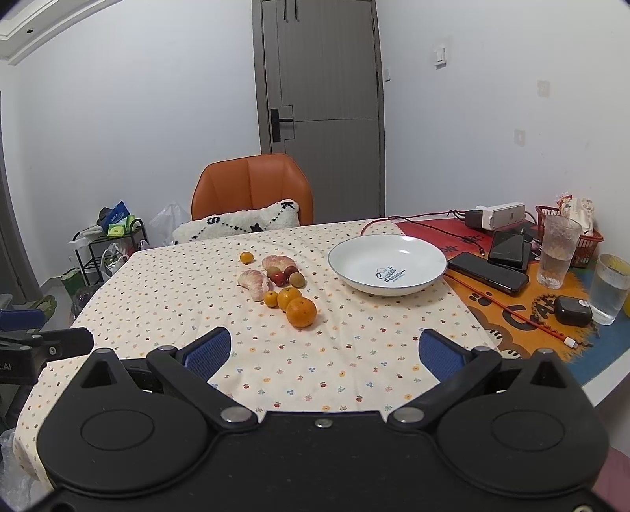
am i right that the point at (380, 131) is further from camera than the table at (354, 366)
Answer: Yes.
Looking at this photo, would you say the point at (530, 249) is nearer to the camera than the point at (334, 87)?
Answer: Yes.
the depth at the point at (512, 52)?
Answer: 0.643 metres.
Give the depth of the point at (248, 87) relative to the camera.
Answer: 1.721 metres.
how far away is the point at (512, 52) from the table at (354, 366)
Answer: 1.060 metres.
Depth-wise, which is further back, the point at (345, 408) or the point at (101, 123)?
Answer: The point at (101, 123).
how far is the point at (101, 123) from the point at (530, 249) in real life
Answer: 2.606 metres.
